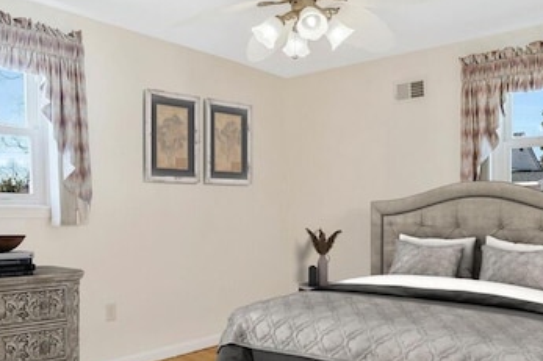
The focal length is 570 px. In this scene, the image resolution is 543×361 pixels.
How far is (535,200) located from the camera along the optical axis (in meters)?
4.01

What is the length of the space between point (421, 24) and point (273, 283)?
2.59 meters

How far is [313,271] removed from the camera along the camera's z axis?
4.84 m

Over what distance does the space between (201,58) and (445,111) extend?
1991mm

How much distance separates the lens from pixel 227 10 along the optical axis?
2770 mm

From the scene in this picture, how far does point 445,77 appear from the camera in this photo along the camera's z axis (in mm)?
4590

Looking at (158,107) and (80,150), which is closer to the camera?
(80,150)

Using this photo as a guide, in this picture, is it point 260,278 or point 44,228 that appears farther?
point 260,278

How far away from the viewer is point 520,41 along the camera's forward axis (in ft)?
14.0

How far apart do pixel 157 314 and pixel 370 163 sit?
2.19 m

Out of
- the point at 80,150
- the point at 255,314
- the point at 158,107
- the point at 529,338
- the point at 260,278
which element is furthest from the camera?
the point at 260,278

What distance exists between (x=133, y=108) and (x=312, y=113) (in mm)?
1835

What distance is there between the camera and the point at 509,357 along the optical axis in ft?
7.55

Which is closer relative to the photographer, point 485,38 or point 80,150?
point 80,150

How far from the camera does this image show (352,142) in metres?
5.09

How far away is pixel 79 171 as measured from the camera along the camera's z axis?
3.68 meters

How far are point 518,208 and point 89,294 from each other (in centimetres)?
301

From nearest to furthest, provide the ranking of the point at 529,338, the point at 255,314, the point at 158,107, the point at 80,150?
1. the point at 529,338
2. the point at 255,314
3. the point at 80,150
4. the point at 158,107

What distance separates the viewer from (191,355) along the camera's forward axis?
14.4 ft

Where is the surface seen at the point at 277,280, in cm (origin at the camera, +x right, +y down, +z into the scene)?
(5, 95, 538)

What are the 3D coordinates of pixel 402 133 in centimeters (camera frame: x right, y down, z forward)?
(107, -38, 479)

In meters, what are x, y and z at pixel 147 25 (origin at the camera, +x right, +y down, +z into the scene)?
(-0.89, -1.10, 4.12)

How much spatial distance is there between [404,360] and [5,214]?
246cm
